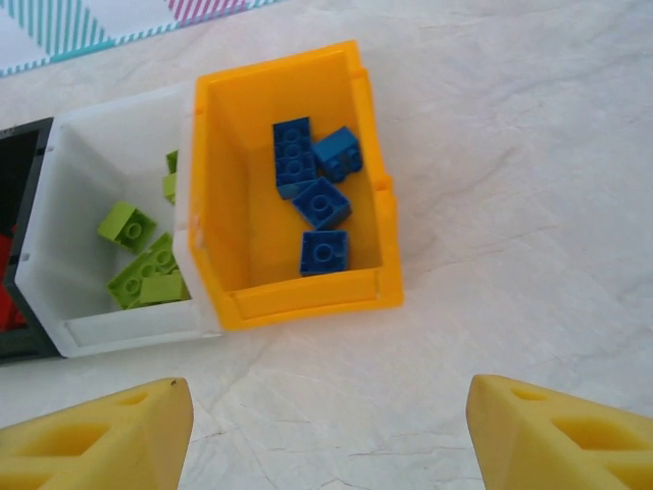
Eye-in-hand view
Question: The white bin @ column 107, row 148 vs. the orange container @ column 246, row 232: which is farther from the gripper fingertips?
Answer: The white bin.

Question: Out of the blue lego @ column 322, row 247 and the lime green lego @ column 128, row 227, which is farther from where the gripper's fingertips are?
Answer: The lime green lego.

